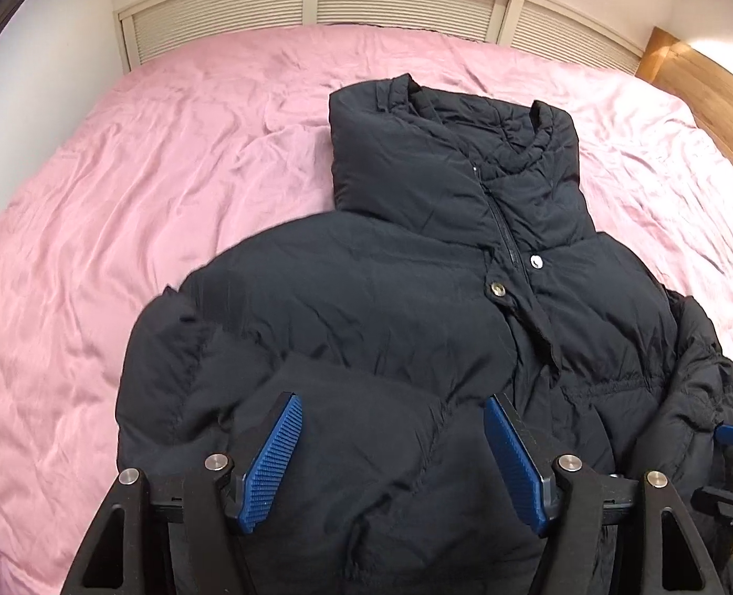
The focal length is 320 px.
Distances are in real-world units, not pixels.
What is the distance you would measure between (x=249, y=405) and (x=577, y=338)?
0.738 feet

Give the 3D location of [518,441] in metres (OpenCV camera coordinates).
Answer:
(0.043, 0.041, 0.078)

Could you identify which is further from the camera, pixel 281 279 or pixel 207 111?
pixel 207 111

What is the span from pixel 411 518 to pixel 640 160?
0.79m

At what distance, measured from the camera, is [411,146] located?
0.800ft

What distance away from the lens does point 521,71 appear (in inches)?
24.58

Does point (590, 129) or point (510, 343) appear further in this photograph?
point (590, 129)

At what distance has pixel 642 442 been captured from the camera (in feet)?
0.51

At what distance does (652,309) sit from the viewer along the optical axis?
20.8 centimetres

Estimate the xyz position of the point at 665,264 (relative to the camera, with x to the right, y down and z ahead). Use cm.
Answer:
(40.5, -5.3, 30.1)

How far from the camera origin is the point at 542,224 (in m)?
0.25

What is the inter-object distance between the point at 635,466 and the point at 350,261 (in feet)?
0.83

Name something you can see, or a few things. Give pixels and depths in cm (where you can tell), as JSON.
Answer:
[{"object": "large black puffer jacket", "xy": [386, 291], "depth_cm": 19.4}, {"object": "pink bed", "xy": [123, 176]}, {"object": "slatted white headboard", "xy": [386, 8]}]

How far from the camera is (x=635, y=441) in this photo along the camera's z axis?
0.16 metres

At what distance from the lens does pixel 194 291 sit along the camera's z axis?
7.93 inches

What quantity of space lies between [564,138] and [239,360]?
376mm

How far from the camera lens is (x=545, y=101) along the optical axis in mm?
537

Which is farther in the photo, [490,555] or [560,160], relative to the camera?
[560,160]
